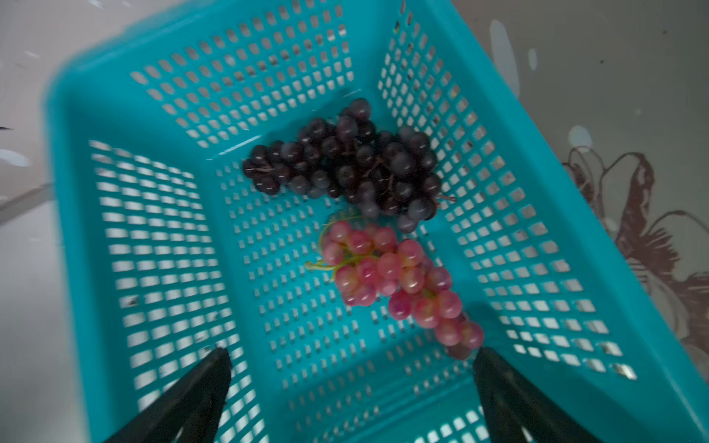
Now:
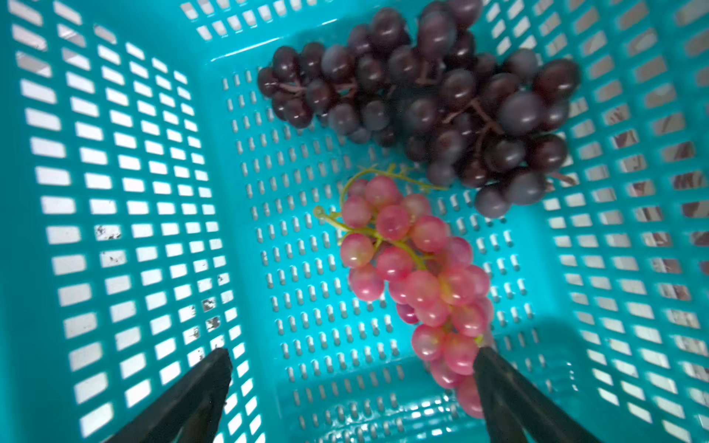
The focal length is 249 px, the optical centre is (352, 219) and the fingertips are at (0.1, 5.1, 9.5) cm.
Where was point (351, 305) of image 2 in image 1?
[326, 318]
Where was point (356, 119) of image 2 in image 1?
[308, 184]
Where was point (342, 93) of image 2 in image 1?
[298, 168]
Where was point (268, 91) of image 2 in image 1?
[249, 174]
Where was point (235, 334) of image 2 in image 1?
[237, 354]
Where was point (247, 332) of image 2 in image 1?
[247, 353]
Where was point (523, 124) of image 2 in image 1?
[405, 171]
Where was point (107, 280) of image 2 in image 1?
[124, 317]
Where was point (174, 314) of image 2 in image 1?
[175, 343]
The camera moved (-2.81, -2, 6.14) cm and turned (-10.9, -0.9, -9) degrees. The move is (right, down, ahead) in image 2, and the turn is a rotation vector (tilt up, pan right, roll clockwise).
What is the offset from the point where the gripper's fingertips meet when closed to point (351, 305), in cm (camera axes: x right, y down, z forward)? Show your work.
Match in image 1: (326, 318)
Lens distortion: small
Corrected for the turn = (326, 318) rotated by (10.9, 0.9, 9) degrees = (320, 262)
Disparity in y = 262 - 305 = -43 px
Pixels from centre = 262 - 219 = 43 px
Depth = (focal length × move down - pixels from centre × move ahead) / disparity = (249 × (-2) - 43 × 6.14) / (-43) = (-498 - 264.02) / (-43) = -762.02 / (-43) = 17.7 cm
Right of the camera ≈ 0.0 cm
Down from the camera ≈ 5.7 cm
From the fingertips = (right, down, depth) - fingertips = (0.0, 5.7, 17.7) - (0.1, 5.1, 9.5) = (-0.1, 0.6, 8.2) cm
Would the fingertips close on that exact spot? no
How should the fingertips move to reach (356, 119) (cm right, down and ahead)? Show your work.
Match in image 1: (308, 184)
Lens distortion: small
Corrected for the turn = (308, 184) rotated by (10.9, 0.9, 9) degrees = (320, 127)
Disparity in x = 320 - 356 = -36 px
Pixels from centre = 320 - 352 = -32 px
Depth = (focal length × move right - pixels from centre × move ahead) / disparity = (249 × (-2.81) - (-32) × 6.14) / (-36) = (-699.69 - (-196.48)) / (-36) = -503.21 / (-36) = 14.0 cm
Right of the camera ≈ 0.3 cm
Down from the camera ≈ -5.2 cm
From the fingertips = (right, down, depth) - fingertips = (0.3, -5.2, 14.0) - (0.1, 5.1, 9.5) = (0.2, -10.3, 4.5) cm
Would the fingertips close on that exact spot? no
